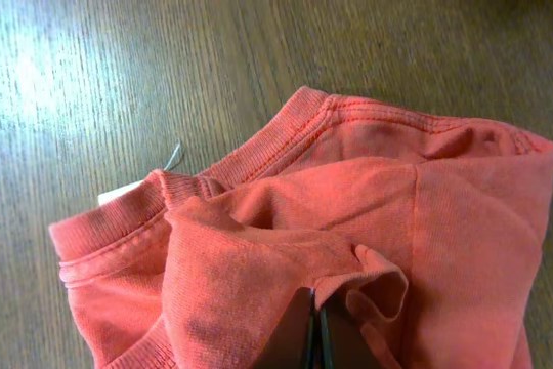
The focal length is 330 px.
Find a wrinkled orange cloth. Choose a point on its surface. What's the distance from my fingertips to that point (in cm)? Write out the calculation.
Where the fingertips would meet: at (314, 305), depth ≈ 9.5 cm
Wrinkled orange cloth: at (376, 203), depth ≈ 10.8 cm
Forward = object depth - fingertip depth = 10.8 - 9.5 = 1.3 cm
Right of the fingertips ≈ 2.0 cm
Down from the fingertips ≈ -2.8 cm
Distance = √(forward² + right² + down²) = √(1.3² + 2.0² + (-2.8)²) = 3.7 cm
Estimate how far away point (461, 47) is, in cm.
16.2
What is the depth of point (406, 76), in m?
0.160
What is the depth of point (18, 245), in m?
0.147
